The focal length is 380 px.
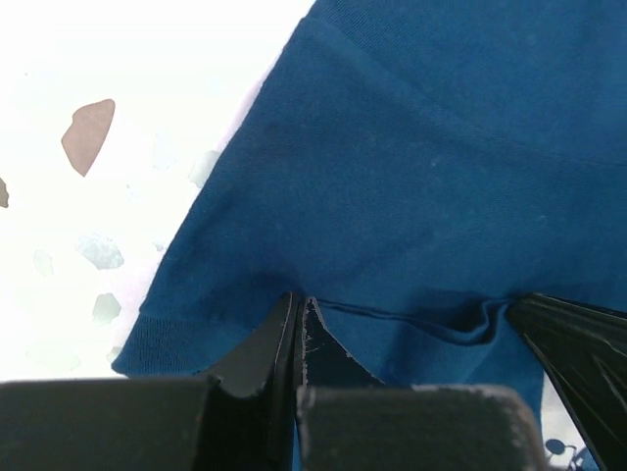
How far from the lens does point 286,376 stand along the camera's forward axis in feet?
0.251

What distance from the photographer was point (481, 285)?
17.0cm

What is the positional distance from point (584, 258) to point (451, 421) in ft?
0.595

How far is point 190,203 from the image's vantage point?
13.8 centimetres

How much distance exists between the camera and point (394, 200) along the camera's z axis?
148mm

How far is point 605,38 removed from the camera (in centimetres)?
14.3

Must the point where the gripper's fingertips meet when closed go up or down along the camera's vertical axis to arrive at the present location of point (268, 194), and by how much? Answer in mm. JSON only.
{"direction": "up", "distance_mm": 40}

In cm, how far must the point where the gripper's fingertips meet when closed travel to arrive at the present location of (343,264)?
2.3

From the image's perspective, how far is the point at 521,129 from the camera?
0.148 m

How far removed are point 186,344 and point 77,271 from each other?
0.161 feet

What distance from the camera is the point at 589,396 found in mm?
150

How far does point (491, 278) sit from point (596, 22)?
10.5cm

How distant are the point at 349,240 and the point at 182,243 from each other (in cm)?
6.3

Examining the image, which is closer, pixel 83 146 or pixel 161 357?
pixel 83 146

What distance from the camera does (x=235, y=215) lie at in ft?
0.458

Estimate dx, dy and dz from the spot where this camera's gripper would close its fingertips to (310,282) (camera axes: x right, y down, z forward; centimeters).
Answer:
(0.4, -0.7, 0.6)

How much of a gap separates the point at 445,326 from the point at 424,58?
11.1 cm

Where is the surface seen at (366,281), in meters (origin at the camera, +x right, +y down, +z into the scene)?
(0.020, 0.018, 0.159)

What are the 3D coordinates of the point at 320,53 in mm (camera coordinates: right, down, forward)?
(0, -61, 125)

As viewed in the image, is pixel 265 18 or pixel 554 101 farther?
pixel 554 101

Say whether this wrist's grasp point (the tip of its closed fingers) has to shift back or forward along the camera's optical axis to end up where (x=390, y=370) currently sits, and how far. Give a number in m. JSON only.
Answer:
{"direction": "forward", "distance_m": 0.025}

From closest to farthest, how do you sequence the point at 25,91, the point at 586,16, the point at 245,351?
the point at 245,351 → the point at 25,91 → the point at 586,16

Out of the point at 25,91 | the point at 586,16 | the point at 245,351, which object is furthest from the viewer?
the point at 586,16

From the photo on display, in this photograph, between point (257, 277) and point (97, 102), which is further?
point (257, 277)

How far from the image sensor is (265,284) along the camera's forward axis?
0.496 ft

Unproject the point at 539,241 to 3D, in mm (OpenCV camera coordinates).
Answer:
(97, 1, 167)

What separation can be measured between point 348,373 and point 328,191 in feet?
0.262
